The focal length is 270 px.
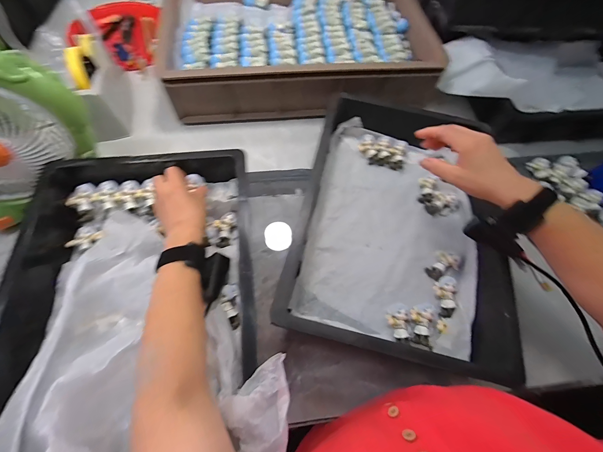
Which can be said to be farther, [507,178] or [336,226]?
[336,226]

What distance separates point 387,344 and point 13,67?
0.564 meters

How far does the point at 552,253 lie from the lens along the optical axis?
0.305m

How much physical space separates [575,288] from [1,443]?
643mm

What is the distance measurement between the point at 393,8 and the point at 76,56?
27.01 inches

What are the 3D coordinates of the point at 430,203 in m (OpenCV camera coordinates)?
(0.239, -0.042, 0.496)

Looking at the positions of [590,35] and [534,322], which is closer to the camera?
[534,322]

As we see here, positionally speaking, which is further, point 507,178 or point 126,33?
point 126,33

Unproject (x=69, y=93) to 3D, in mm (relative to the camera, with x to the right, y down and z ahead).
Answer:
(-326, -186, 376)

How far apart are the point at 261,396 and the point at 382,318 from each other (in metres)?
0.213

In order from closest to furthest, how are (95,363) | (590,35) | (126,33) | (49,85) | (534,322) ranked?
(95,363), (49,85), (534,322), (590,35), (126,33)

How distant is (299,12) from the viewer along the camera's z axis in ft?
2.099

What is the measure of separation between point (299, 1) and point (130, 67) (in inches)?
17.19

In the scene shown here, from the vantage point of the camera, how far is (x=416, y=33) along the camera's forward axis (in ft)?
1.931

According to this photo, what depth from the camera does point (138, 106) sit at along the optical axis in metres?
0.579

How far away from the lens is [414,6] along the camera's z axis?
1.970 feet

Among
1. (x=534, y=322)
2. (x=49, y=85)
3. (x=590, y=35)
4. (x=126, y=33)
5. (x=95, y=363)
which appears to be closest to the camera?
(x=95, y=363)

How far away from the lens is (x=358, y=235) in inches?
18.44

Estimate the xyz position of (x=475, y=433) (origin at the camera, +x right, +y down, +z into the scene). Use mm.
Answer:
(141, 168, 217)

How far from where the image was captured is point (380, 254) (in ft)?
1.493

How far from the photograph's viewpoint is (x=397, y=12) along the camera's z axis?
2.057 feet

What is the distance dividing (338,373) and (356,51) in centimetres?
62.7

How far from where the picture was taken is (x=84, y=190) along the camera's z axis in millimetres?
424
